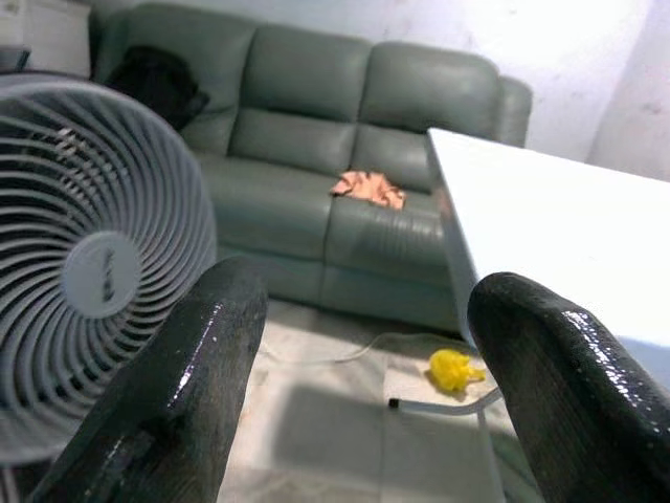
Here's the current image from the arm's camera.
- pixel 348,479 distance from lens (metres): 0.99
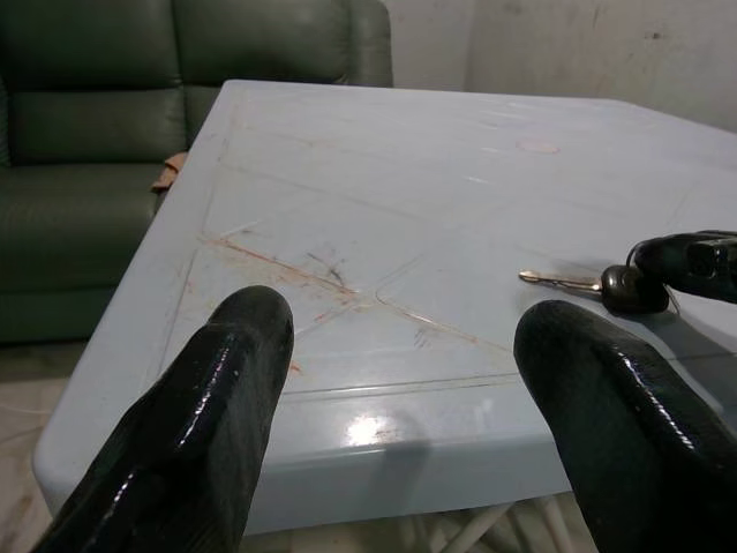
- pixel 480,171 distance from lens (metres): 0.47
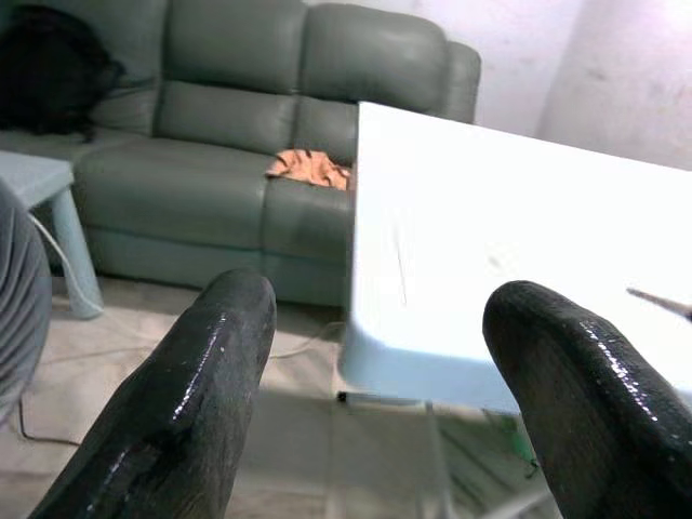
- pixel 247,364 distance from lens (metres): 0.08
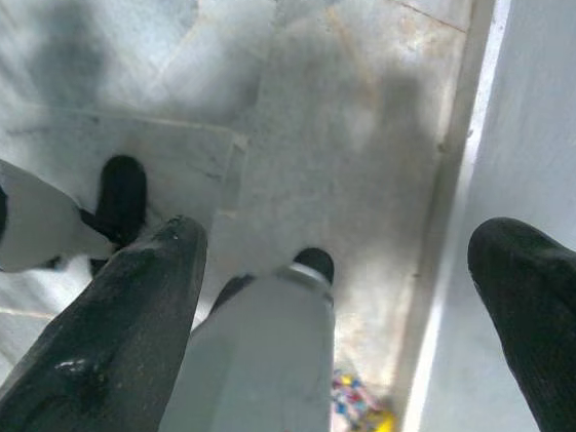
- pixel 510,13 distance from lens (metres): 0.52
